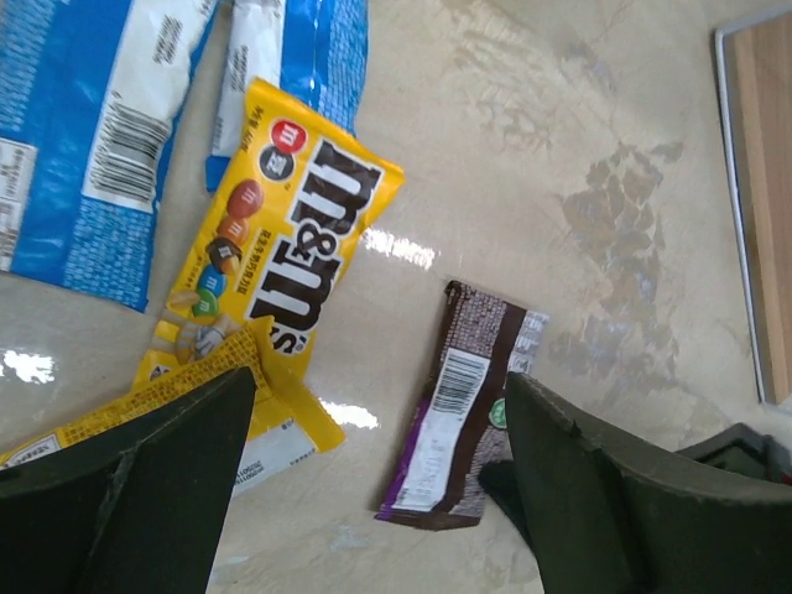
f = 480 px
Input: Pick the item nearer the photo's right edge: the brown-and-purple packet at (488, 339) or the blue packet at (97, 71)?
Output: The brown-and-purple packet.
Input: If the camera's view of one object were obstructed by the other after lining them up, which would be doing the obstructing, the brown-and-purple packet at (488, 339) or the blue packet at (97, 71)?
Output: The blue packet.
Input: If someone said the brown-and-purple packet at (488, 339) is to the right of the blue packet at (97, 71) in this photo, would they be wrong?
Output: No.
Input: Sorting items by how far they are from the camera, closest first, does the brown-and-purple packet at (488, 339) come after the blue packet at (97, 71)?
Output: Yes.
